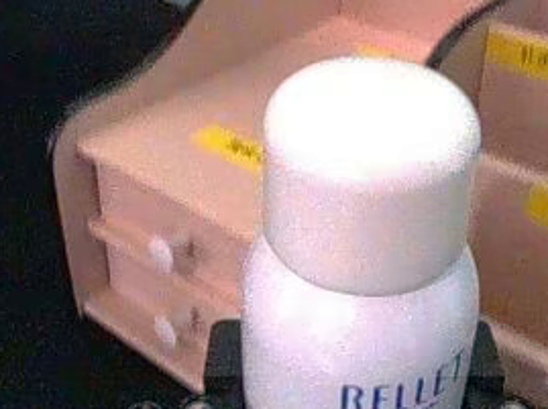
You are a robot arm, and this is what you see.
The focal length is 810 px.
### Not the length, the width: how wide is the rounded cap at (x=369, y=137)? Reply in plain English.
The rounded cap at (x=369, y=137) measures 30 mm across.

### Work out how far the rounded cap at (x=369, y=137) is from the camera's viewpoint. Reply in plain English.
Judging by eye, the rounded cap at (x=369, y=137) is 113 mm from the camera.

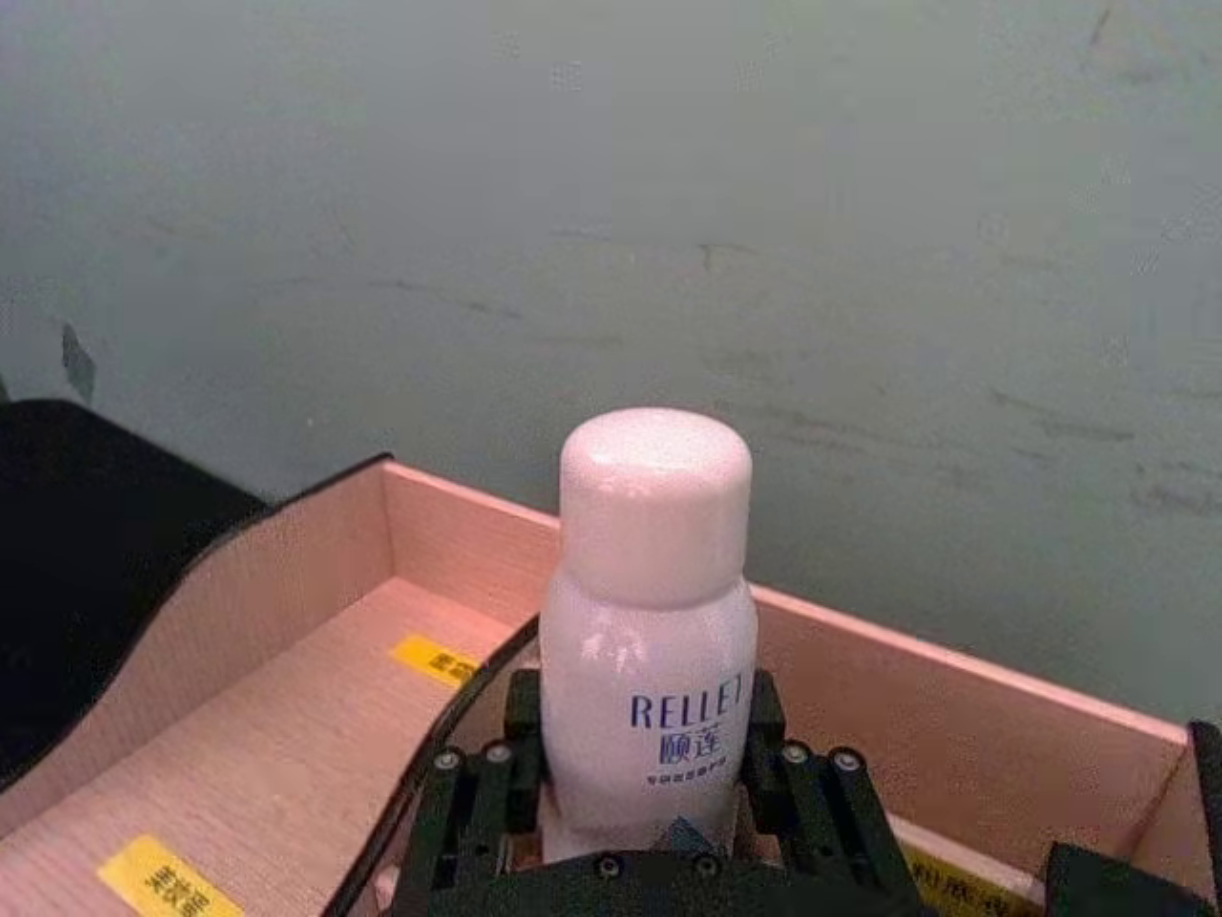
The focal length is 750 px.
### Work out how far the rounded cap is from the camera's viewpoint. Reply in plain English.
Judging by eye, the rounded cap is 115 mm from the camera.

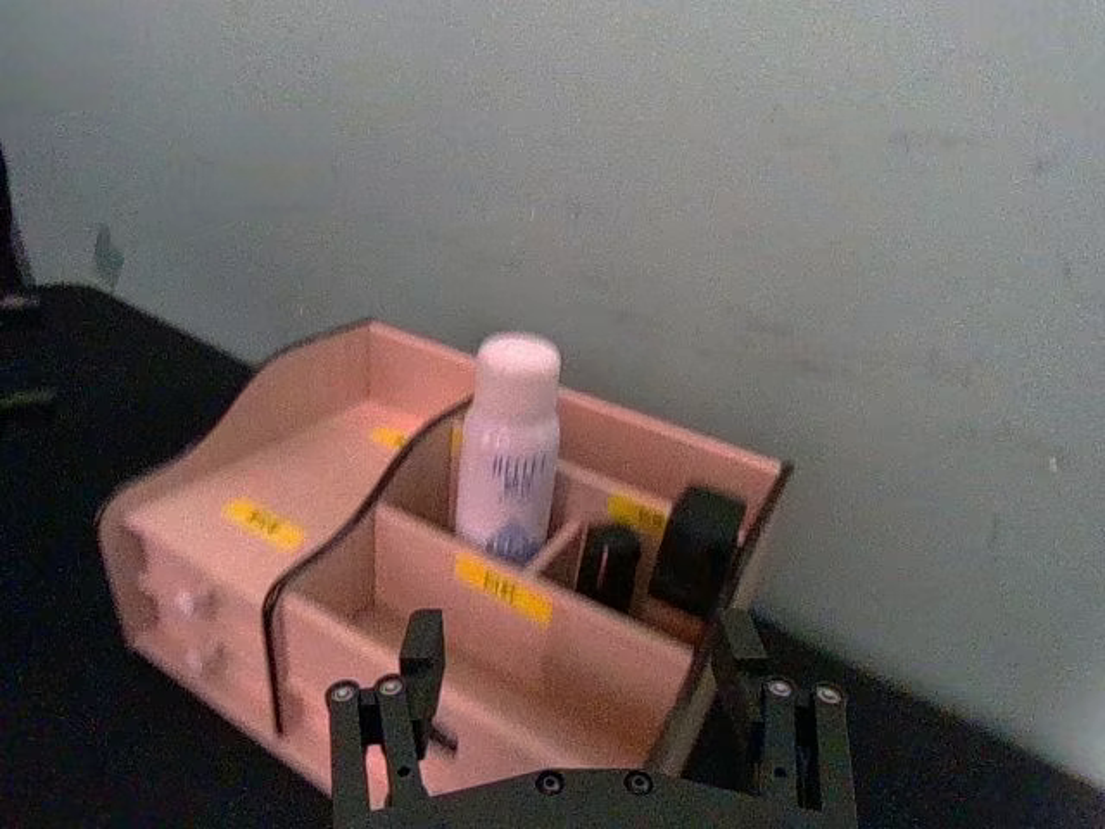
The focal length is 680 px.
### Work out how far the bottle is from the camera's viewpoint. Reply in plain English.
Judging by eye, the bottle is 284 mm from the camera.

